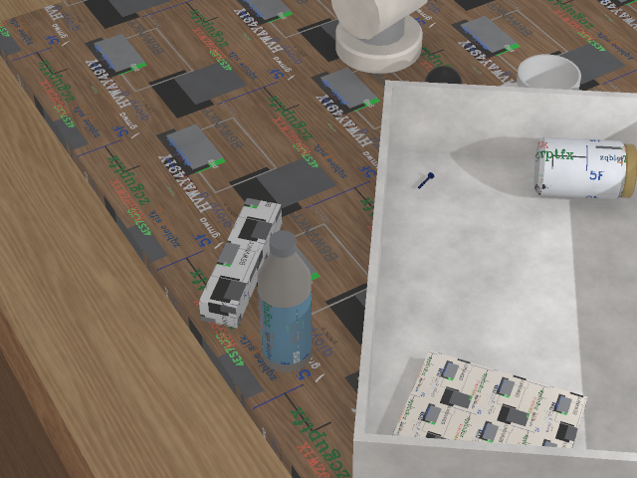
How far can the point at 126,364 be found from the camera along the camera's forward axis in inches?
105.50

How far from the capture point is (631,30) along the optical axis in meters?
1.992

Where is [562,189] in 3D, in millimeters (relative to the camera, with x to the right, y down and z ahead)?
(327, -66, 1678)

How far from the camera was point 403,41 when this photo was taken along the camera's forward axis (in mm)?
1917

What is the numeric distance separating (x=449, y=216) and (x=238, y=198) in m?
0.290

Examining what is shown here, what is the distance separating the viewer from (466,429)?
4.689ft

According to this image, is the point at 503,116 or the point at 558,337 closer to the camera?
the point at 558,337

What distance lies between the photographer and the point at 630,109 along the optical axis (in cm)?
169.7

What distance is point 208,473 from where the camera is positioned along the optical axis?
2.485 meters

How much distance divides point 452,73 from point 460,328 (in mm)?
448

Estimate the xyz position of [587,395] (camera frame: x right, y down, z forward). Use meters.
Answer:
(0.317, 0.185, 1.479)

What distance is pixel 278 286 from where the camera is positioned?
141.0 centimetres

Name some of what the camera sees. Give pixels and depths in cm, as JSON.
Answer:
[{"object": "bottle", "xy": [285, 306], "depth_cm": 142.6}, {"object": "book", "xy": [488, 406], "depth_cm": 145.2}]

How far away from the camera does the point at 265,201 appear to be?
1665mm

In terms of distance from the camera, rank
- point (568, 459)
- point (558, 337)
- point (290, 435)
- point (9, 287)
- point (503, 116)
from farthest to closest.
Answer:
point (9, 287) → point (503, 116) → point (558, 337) → point (290, 435) → point (568, 459)

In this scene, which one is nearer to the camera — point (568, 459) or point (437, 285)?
point (568, 459)

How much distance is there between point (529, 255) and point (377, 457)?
0.444m

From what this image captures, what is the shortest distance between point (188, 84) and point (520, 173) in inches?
20.55
